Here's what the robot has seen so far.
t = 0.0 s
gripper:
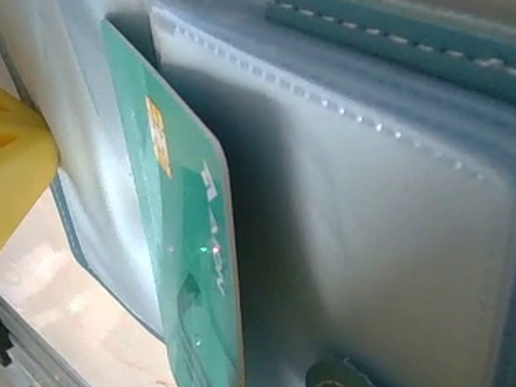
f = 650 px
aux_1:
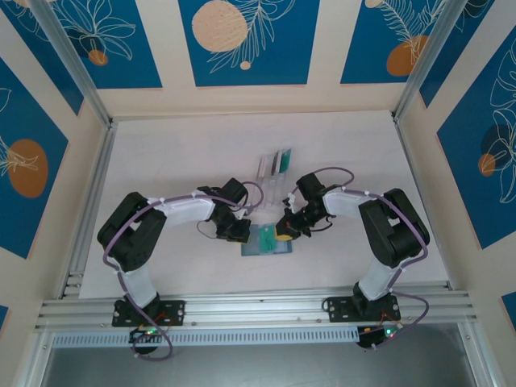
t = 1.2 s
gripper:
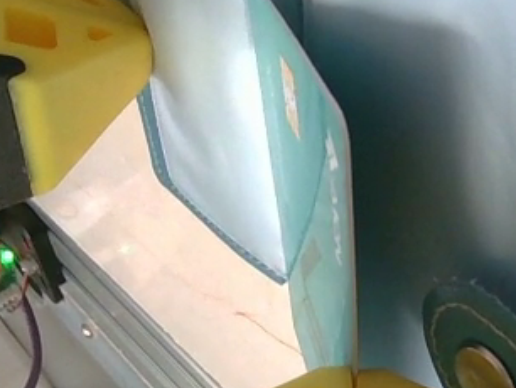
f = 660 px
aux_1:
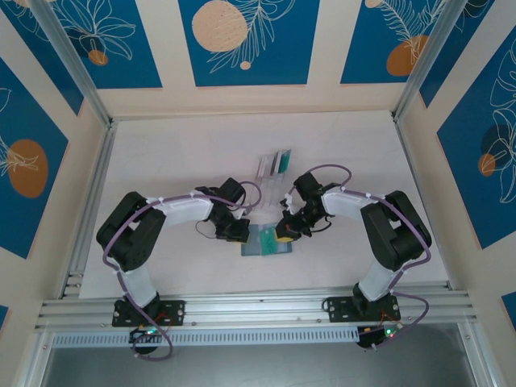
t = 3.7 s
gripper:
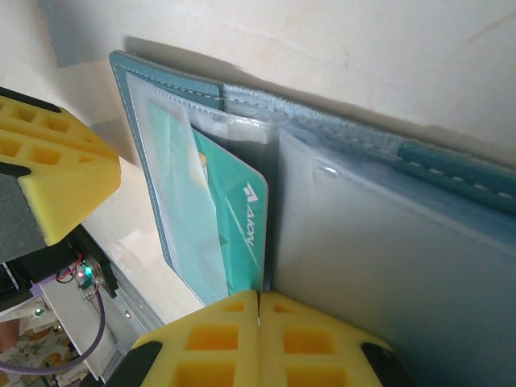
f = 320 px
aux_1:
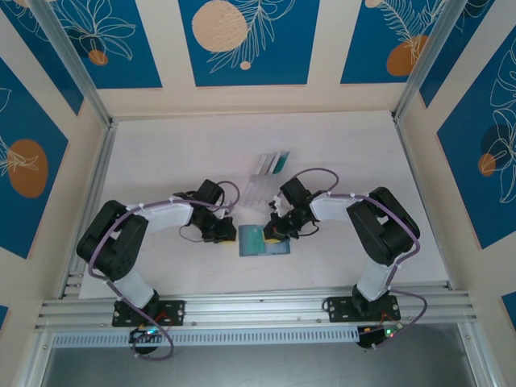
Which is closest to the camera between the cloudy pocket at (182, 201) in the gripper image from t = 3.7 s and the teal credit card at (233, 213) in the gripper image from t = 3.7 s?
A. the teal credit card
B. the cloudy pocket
A. the teal credit card
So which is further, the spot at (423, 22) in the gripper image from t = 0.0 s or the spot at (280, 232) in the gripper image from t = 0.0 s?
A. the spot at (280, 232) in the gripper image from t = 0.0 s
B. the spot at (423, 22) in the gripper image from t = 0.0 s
A. the spot at (280, 232) in the gripper image from t = 0.0 s
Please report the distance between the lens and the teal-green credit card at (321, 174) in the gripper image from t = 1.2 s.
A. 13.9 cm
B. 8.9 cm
B. 8.9 cm
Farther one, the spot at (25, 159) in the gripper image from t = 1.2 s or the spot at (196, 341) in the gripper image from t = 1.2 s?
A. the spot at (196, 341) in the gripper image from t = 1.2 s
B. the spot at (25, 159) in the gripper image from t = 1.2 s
A. the spot at (196, 341) in the gripper image from t = 1.2 s
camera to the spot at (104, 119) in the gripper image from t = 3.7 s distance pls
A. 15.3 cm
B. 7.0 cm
A. 15.3 cm
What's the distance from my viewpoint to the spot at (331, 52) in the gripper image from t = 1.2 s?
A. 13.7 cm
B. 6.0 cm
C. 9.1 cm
C. 9.1 cm
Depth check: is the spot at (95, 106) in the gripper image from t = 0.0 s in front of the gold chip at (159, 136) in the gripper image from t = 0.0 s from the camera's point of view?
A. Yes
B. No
B. No
